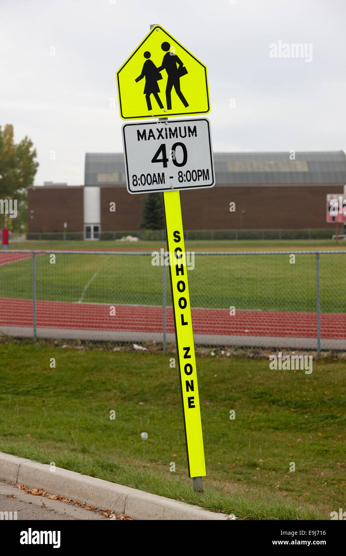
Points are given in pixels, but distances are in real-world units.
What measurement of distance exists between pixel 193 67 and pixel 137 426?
508cm

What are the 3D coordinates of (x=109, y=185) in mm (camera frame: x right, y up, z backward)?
(-7344, 10680, -66938)

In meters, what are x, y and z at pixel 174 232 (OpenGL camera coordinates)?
(0.02, 0.39, -4.89)

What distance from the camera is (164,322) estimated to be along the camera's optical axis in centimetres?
1130

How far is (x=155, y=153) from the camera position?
16.1 ft

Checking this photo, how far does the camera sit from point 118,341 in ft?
38.7

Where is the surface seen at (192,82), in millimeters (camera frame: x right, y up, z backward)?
(169, 1666, -4918)

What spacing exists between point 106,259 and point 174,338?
1877 cm

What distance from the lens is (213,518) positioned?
14.2 ft

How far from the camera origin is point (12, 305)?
15625 mm

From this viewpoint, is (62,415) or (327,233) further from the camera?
(327,233)

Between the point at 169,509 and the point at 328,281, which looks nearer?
the point at 169,509

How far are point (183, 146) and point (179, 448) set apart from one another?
4.14 meters

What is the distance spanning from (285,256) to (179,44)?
25.9m

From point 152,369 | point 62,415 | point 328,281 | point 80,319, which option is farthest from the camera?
point 328,281

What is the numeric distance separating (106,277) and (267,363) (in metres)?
12.1

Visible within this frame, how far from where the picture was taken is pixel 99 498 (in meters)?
4.96

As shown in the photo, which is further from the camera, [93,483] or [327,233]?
[327,233]

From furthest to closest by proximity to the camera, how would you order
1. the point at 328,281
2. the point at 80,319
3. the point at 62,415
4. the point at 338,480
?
1. the point at 328,281
2. the point at 80,319
3. the point at 62,415
4. the point at 338,480

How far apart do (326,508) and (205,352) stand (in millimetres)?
5711

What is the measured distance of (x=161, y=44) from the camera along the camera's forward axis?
4.89 m

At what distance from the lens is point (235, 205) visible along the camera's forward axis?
212 feet

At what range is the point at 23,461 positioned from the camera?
19.0 feet
